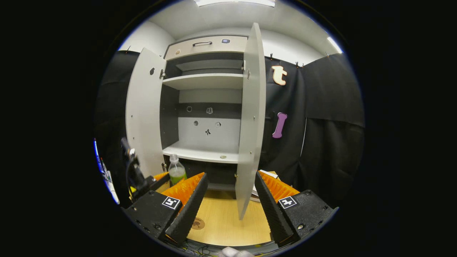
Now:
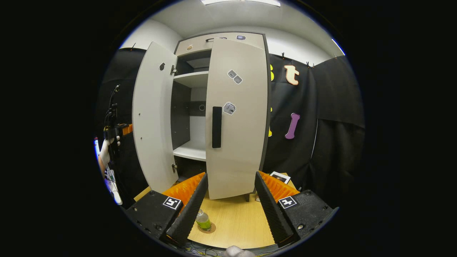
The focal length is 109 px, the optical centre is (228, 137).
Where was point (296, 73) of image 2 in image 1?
[284, 73]
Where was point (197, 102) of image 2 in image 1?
[185, 104]
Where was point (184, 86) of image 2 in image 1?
[172, 88]
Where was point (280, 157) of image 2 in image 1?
[267, 156]
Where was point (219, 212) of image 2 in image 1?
[208, 209]
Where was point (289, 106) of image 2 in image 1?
[276, 105]
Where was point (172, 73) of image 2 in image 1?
[162, 77]
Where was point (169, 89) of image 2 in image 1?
[158, 92]
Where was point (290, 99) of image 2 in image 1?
[276, 98]
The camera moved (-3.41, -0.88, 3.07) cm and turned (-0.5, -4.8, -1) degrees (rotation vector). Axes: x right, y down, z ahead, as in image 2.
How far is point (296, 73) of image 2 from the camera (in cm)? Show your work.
Same point in image 1: (284, 73)
Lens distortion: too large to triangulate
Depth by eye ~ 77.6 cm
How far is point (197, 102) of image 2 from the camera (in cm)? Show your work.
Same point in image 1: (185, 104)
Lens distortion: too large to triangulate
Depth by eye ~ 74.3 cm
